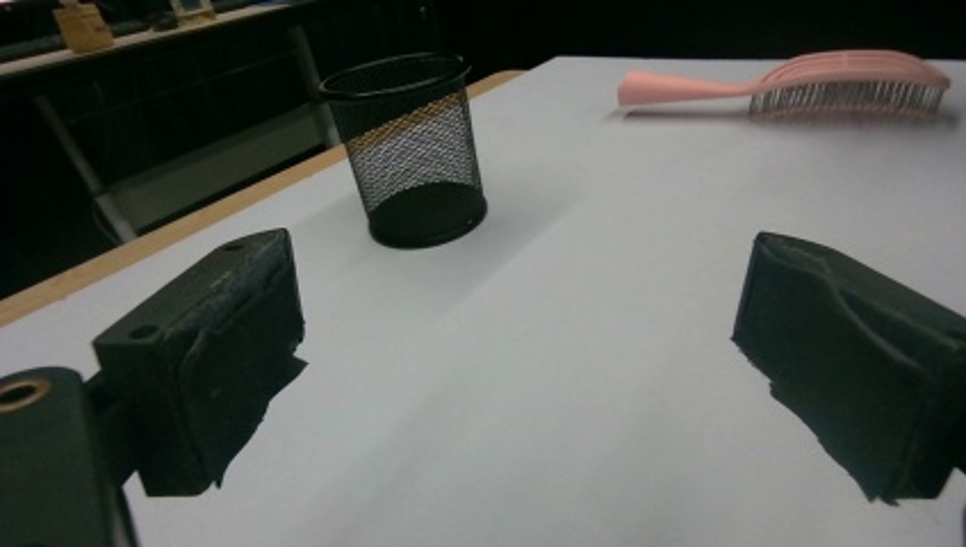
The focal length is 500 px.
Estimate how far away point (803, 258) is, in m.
0.080
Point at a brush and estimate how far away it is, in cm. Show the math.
Location: (798, 85)
Opposite edges: (783, 62), (783, 115)
Span in pixels = 115 - 62 = 53 px
Real span ~ 4.1 cm
Distance = focal length * real span / span in pixels = 500 * 4.1 / 53 = 38.7 cm
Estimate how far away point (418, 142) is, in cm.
28.0
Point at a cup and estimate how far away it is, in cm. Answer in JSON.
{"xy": [415, 153], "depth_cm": 28.3}
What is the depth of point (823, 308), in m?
0.075
